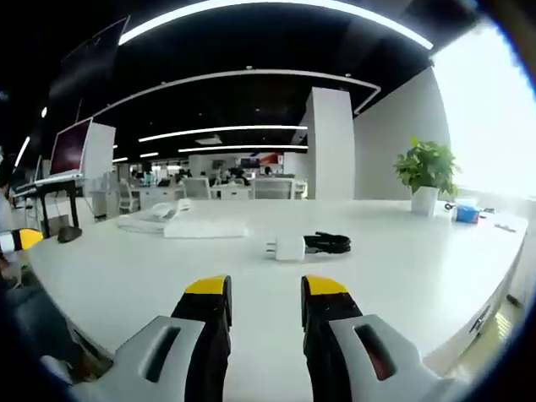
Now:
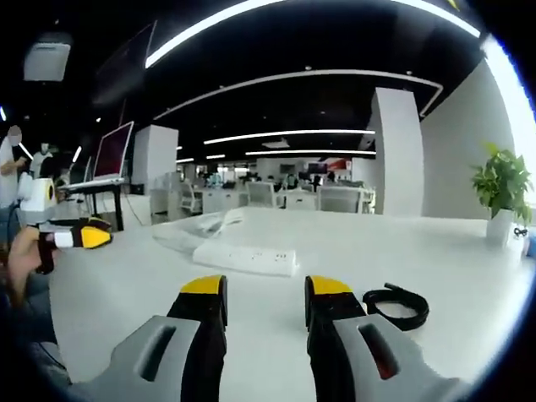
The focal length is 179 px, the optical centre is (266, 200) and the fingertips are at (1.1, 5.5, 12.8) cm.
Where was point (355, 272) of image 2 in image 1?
[302, 245]
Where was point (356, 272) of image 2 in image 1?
[303, 245]
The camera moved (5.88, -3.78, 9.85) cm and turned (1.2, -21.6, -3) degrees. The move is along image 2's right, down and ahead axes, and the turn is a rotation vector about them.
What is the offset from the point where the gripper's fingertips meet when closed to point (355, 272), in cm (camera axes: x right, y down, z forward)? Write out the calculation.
Same point in image 1: (302, 245)
Lens distortion: too large to triangulate
Estimated depth ≈ 29.7 cm
Right of the camera ≈ 17.2 cm
Down from the camera ≈ 14.0 cm
From the fingertips = (right, down, depth) - fingertips = (17.2, 14.0, 29.7) - (1.1, 5.5, 12.8) = (16.1, 8.5, 16.9) cm
Is that point where the fingertips would close? no
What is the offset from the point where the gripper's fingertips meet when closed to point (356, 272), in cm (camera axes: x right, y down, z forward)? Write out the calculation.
Same point in image 1: (303, 245)
Lens distortion: too large to triangulate
Estimated depth ≈ 29.7 cm
Right of the camera ≈ 17.4 cm
Down from the camera ≈ 14.0 cm
From the fingertips = (right, down, depth) - fingertips = (17.4, 14.0, 29.7) - (1.1, 5.5, 12.8) = (16.3, 8.5, 16.9) cm
Is that point where the fingertips would close? no
